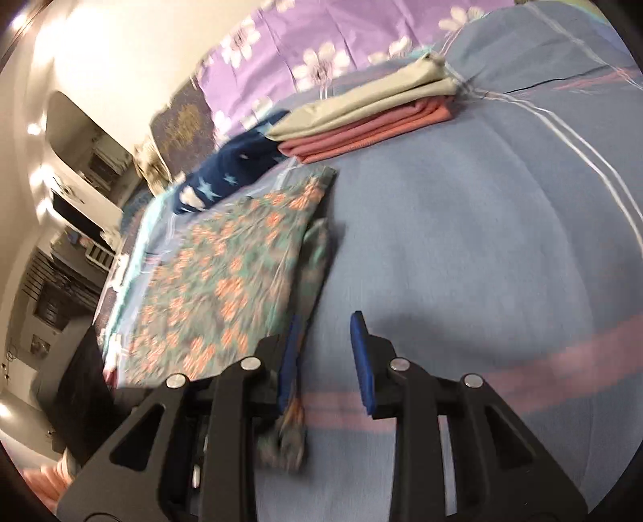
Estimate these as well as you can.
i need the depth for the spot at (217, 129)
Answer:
41 inches
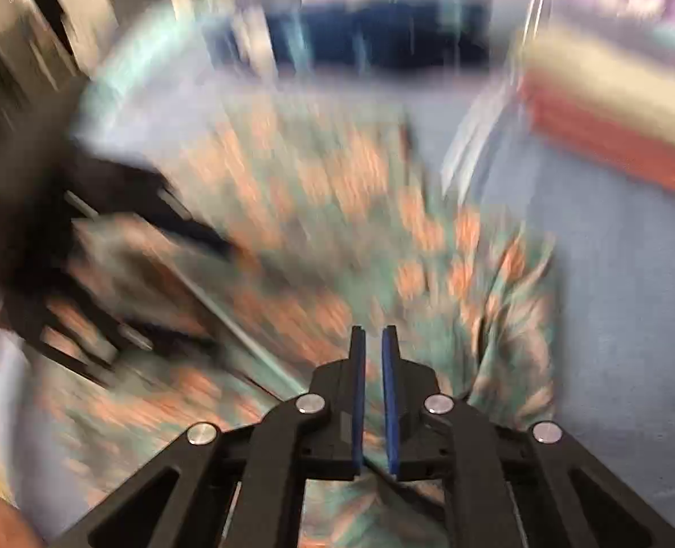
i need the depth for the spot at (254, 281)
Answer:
8 inches
